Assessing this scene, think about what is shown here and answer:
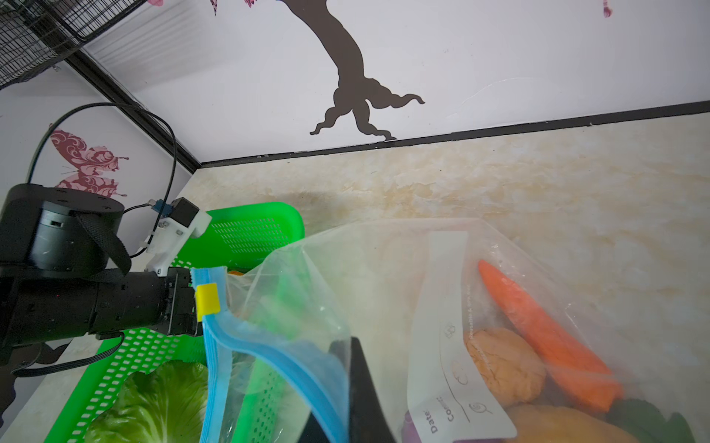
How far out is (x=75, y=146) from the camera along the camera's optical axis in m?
0.568

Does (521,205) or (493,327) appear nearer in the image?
(493,327)

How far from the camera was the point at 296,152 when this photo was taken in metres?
0.619

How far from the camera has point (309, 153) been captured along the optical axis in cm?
58.9

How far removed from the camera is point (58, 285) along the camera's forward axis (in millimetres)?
208

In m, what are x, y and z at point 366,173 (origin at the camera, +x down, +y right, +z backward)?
(-0.064, 0.040, -0.461)

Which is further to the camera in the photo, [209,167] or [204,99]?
[209,167]

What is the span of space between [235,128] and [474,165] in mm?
548

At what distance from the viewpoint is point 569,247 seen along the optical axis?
0.273m

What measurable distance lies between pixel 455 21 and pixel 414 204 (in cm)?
24.7

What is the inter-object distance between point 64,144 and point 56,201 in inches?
21.20

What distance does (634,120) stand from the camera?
324 millimetres

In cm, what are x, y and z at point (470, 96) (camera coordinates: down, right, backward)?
(-17.8, 21.0, -41.3)

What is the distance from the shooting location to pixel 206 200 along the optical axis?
2.053 feet

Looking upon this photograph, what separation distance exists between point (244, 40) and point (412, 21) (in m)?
0.295

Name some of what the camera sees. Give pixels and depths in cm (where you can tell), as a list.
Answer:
- purple onion (411, 425)
- light blue zipper (269, 346)
- carrot (538, 333): 22.1 cm
- tan potato (503, 364): 20.0 cm

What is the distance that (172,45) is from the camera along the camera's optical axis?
49.7 centimetres

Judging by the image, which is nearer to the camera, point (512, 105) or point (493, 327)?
point (493, 327)
